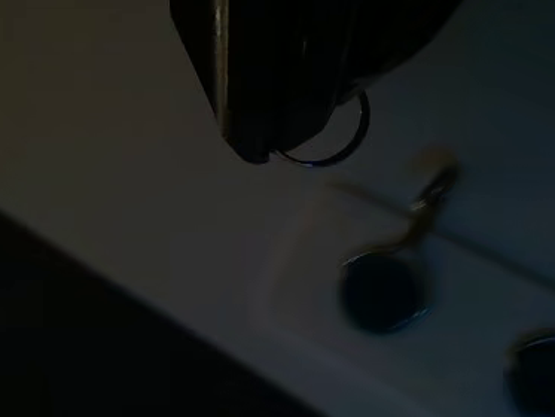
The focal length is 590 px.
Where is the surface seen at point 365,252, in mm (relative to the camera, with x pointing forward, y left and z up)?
(156, -23, -11)

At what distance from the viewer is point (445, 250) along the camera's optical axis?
15.0 centimetres

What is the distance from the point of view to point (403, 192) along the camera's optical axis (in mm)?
153

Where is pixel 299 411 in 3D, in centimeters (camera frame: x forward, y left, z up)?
(17.1, -0.6, -5.9)

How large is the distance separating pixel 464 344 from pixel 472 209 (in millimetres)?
33

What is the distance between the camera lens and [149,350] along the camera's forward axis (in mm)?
193

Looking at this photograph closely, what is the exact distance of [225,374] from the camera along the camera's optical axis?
18.2 cm

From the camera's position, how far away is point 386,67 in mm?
82

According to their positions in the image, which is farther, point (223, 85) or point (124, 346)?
point (124, 346)

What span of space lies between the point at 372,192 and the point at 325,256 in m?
0.022

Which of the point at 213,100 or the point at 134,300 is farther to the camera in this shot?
the point at 134,300

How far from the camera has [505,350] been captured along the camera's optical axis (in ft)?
0.479

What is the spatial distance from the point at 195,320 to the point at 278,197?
1.96 inches

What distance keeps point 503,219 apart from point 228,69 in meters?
0.092

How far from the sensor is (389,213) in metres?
0.154

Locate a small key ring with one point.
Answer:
[325, 143]

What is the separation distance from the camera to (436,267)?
151 millimetres

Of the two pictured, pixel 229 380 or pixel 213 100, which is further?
pixel 229 380
